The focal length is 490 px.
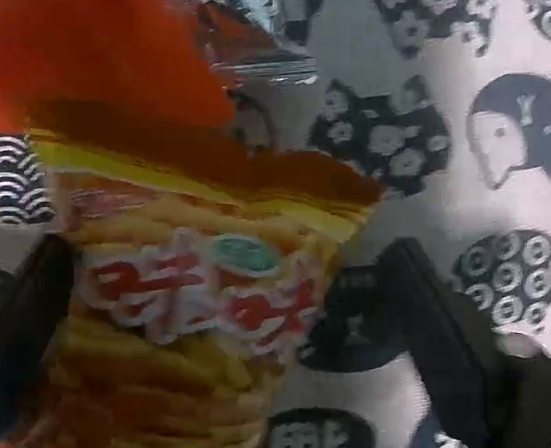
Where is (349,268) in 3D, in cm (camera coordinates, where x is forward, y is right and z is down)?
(13.5, 2.0, 1.3)

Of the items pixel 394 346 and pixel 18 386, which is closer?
pixel 18 386

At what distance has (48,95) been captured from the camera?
0.292ft

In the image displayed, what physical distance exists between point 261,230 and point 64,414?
0.06 metres

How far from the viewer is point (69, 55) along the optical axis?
8.7 cm

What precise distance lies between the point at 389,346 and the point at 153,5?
0.11 m

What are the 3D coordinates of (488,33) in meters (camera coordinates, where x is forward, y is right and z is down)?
(0.129, 0.065, -0.053)

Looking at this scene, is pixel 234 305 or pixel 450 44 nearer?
pixel 234 305

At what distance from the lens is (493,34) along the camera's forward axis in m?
0.13

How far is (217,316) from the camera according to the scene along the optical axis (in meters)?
0.10

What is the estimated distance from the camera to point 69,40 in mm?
86

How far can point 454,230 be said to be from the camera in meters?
0.14

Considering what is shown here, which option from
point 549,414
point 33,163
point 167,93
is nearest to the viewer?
point 549,414

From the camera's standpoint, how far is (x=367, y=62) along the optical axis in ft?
0.43

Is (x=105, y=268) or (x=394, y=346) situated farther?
(x=394, y=346)

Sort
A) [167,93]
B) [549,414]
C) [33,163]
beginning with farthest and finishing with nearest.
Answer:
1. [33,163]
2. [167,93]
3. [549,414]

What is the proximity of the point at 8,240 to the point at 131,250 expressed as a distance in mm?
58

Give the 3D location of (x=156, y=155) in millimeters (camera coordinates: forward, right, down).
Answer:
(94, -23, -13)

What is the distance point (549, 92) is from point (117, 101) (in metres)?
0.12

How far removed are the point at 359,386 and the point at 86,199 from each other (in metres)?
0.09

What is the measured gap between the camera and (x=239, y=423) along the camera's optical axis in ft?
0.34

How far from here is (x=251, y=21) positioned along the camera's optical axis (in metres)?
0.10

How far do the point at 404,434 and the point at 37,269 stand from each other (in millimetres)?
111
